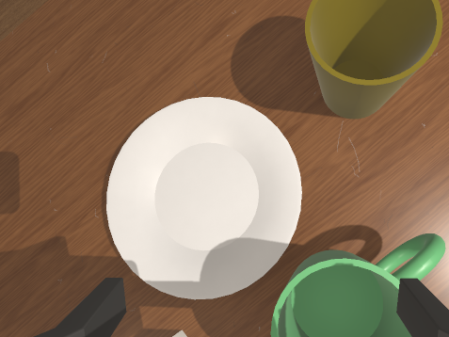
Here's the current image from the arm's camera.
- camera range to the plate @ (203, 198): 26.6 centimeters
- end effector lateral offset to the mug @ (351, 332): 6.3 centimeters right
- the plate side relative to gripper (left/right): left
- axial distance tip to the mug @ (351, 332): 8.8 centimeters
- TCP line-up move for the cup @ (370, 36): 7.7 centimeters right and 11.7 centimeters up
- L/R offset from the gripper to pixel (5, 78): 24.7 centimeters left
